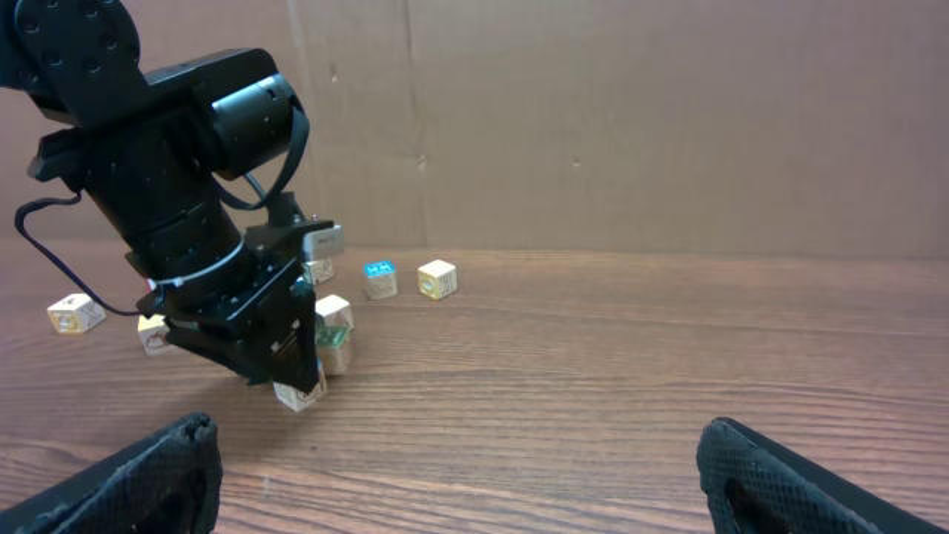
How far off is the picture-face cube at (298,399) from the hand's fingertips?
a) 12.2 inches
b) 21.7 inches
a

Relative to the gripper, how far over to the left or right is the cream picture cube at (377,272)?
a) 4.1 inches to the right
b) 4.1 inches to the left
b

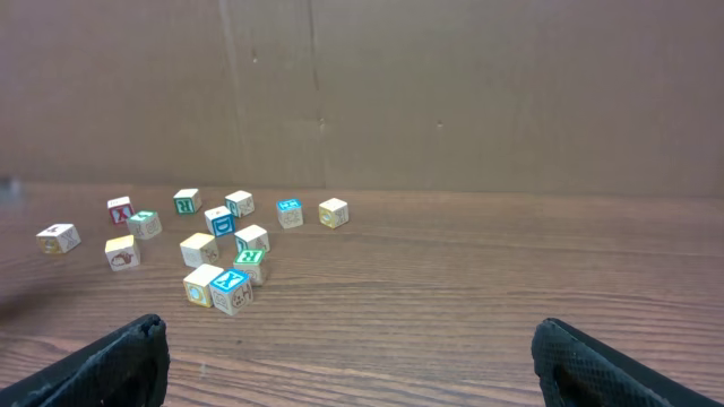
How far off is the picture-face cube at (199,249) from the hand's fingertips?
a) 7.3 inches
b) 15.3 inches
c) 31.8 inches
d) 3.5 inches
b

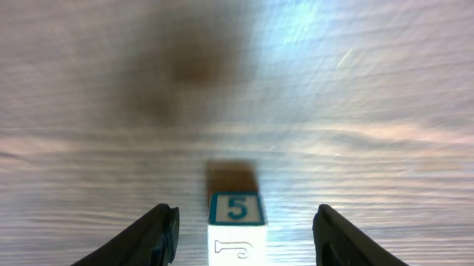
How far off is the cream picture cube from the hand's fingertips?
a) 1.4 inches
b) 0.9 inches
b

